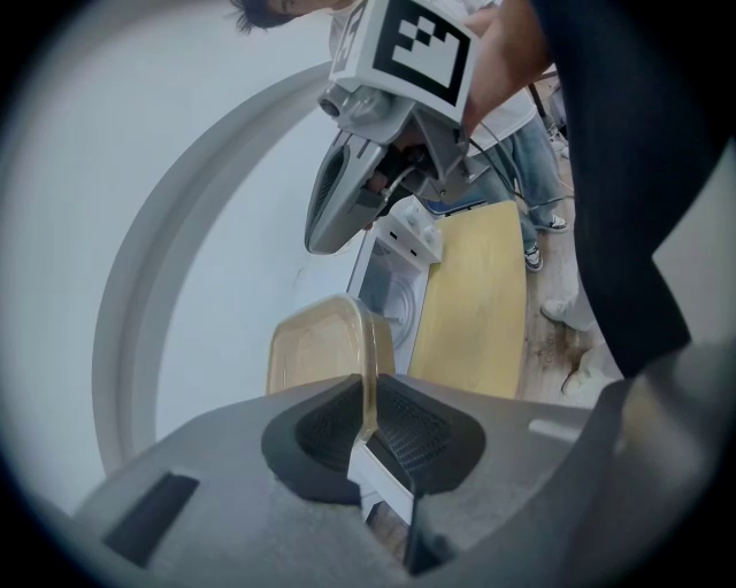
Operator: Tell me how far it is between pixel (381, 271) and pixel (300, 286). Use inches. Format: JSON
Robot: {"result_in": 12.2}
Operator: In this picture, how far from the camera is pixel (446, 353) (inches)? Format: JSON
Robot: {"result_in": 14.2}
Operator: Estimate the distance between the camera and pixel (381, 271). Use inches. Format: JSON
Robot: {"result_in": 19.5}
Operator: Can you tell if pixel (414, 289) is more than 11 in away from the camera? Format: JSON
Robot: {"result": true}
Operator: Distance from camera to pixel (351, 284): does it exceed 6 in? Format: JSON
Robot: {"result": true}
